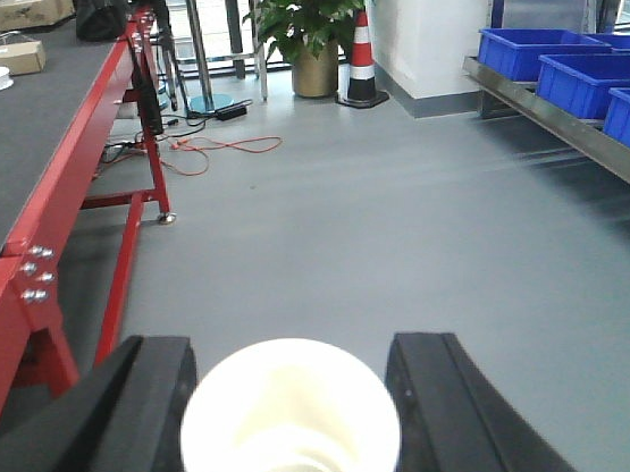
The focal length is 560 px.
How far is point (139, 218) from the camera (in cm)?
209.1
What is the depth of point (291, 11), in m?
3.16
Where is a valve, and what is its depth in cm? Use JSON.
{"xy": [293, 398], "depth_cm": 12.3}
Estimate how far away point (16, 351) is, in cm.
71.4
